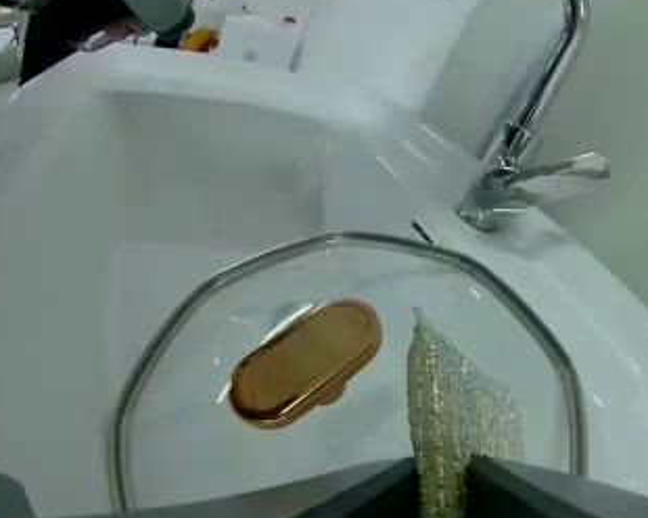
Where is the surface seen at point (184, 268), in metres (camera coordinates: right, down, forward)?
(-0.153, 0.008, 0.363)

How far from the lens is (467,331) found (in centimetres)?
23.4

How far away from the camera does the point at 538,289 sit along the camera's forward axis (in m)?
0.233

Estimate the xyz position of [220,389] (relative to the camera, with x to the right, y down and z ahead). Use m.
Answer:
(-0.095, 0.109, 0.274)

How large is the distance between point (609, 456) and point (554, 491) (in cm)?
15.1

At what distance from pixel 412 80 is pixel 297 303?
0.421 metres

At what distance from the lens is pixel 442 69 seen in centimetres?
44.3

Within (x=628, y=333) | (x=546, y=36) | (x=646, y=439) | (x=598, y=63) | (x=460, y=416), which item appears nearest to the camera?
(x=460, y=416)

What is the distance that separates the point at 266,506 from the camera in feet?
0.214

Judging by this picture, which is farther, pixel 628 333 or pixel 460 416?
pixel 628 333

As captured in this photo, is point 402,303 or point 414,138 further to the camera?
point 414,138

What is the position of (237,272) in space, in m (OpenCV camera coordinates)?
(-0.074, 0.011, 0.285)

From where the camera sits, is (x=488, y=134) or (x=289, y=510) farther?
(x=488, y=134)

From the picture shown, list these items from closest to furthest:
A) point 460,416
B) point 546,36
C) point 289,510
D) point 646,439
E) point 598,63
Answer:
point 289,510 → point 460,416 → point 646,439 → point 598,63 → point 546,36

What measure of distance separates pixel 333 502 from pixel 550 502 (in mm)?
54

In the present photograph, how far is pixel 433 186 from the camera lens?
0.356m

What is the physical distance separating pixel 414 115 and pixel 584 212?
0.306m

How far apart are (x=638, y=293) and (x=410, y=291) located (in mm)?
312

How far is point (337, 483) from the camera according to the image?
0.079 meters

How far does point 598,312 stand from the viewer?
0.204 m

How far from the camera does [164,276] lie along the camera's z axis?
13.64 inches

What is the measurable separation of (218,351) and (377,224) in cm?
21.2

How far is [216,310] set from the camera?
0.310 metres
